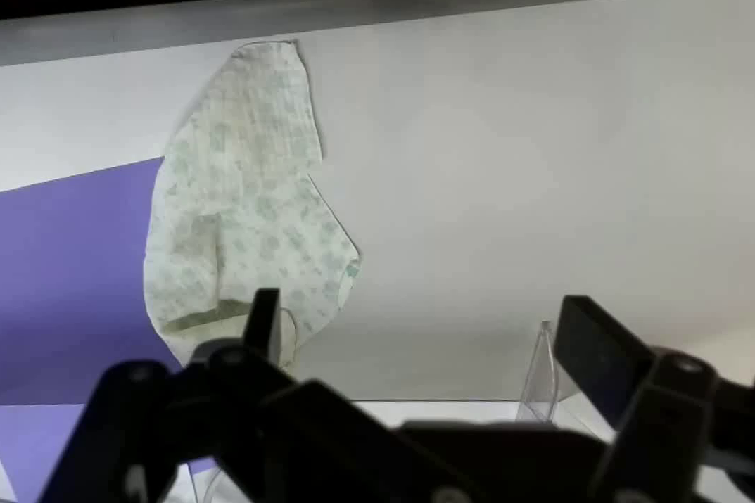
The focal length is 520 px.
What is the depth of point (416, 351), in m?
0.57
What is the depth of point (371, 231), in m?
0.52
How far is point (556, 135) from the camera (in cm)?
53.1
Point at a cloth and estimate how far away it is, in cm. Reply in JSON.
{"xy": [245, 234], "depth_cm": 49.0}
